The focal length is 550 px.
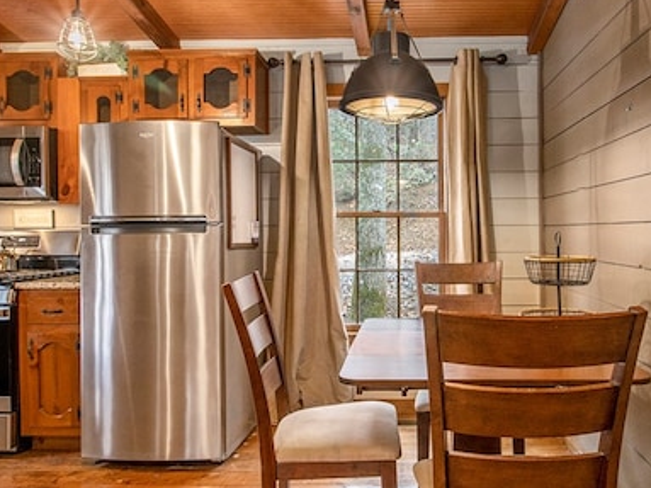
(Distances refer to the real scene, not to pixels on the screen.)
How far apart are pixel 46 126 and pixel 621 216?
332cm

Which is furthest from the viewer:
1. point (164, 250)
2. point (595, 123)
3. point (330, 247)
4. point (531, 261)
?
point (330, 247)

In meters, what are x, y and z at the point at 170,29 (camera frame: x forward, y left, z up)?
(3.70, 0.98, 1.39)

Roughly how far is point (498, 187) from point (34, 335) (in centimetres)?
286

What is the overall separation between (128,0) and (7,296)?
5.68 ft

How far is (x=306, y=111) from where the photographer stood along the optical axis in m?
3.55

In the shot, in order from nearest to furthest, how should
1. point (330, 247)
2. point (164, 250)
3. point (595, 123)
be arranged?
point (595, 123) < point (164, 250) < point (330, 247)

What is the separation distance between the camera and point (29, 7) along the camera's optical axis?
11.6ft

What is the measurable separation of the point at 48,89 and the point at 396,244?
239cm

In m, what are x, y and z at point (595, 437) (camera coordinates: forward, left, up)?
(2.67, -1.36, -0.98)

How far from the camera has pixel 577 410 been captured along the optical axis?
111 centimetres

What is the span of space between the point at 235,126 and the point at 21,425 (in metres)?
2.04

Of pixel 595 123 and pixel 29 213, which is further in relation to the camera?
pixel 29 213

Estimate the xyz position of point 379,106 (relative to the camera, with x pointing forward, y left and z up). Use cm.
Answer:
(222, -23, 56)

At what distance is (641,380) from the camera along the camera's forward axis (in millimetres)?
1382

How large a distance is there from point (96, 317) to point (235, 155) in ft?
3.62

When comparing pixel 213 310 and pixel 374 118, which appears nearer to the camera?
pixel 374 118

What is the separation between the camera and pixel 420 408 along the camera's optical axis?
86.0 inches

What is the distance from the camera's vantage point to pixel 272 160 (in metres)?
3.76

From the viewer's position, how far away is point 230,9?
3.41 m

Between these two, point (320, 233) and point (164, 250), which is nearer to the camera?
point (164, 250)

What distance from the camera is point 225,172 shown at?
302cm

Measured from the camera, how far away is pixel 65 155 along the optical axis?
364 centimetres
